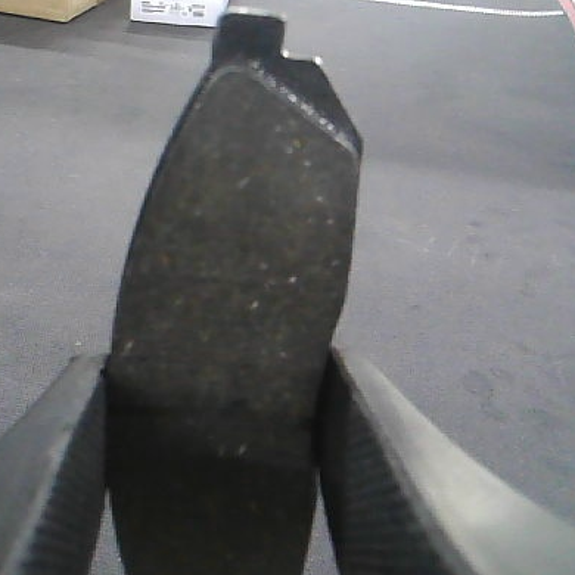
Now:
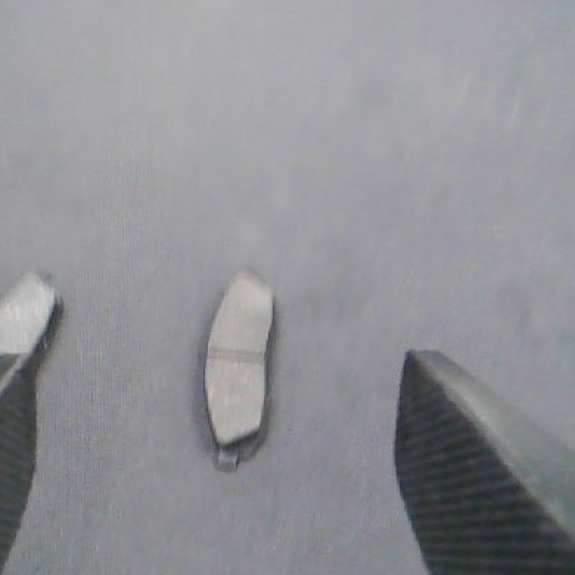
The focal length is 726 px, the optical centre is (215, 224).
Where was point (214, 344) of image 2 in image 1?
hidden
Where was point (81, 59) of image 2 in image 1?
[116, 194]
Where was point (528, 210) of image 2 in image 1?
[489, 323]
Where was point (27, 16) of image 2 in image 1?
[74, 164]
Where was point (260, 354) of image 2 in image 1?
hidden
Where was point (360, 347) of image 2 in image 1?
hidden
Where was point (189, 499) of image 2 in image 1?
hidden
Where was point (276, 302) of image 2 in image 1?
hidden
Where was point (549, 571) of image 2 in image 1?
on the gripper
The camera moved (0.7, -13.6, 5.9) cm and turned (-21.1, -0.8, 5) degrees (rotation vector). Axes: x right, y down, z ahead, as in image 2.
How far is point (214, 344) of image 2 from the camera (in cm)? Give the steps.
Same point in image 1: hidden, so can't triangulate
Depth by eye ≈ 40.2 cm
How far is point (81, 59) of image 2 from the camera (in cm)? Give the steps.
Same point in image 1: (116, 194)
Lens distortion: small
Corrected for the turn = (116, 194) rotated by (21.1, 0.8, -5) degrees = (103, -81)
Shift in y = -81 - 59 = -140 px
Pixels from centre = -81 - 224 = -305 px
Depth = (focal length × move down - pixels from centre × move ahead) / shift = (726 × (-13.6) - (-305) × 5.9) / (-140) = (-9873.6 - (-1799.5)) / (-140) = -8074.1 / (-140) = 57.7 cm
